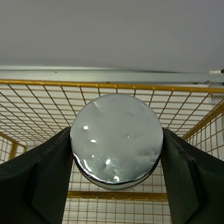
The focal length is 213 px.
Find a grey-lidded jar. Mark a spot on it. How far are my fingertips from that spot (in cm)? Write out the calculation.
Where the fingertips would meet: pixel (116, 132), depth ≈ 14.9 cm
Grey-lidded jar: pixel (116, 145), depth ≈ 12.4 cm
Forward = object depth − fingertip depth = 12.4 − 14.9 = -2.5 cm
Right of the fingertips ≈ 0.0 cm
Down from the fingertips ≈ 0.4 cm
Total distance = √(forward² + right² + down²) = √((-2.5)² + 0.0² + 0.4²) = 2.5 cm
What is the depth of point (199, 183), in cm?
7.4
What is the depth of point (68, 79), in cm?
43.3
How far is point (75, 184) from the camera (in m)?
0.342
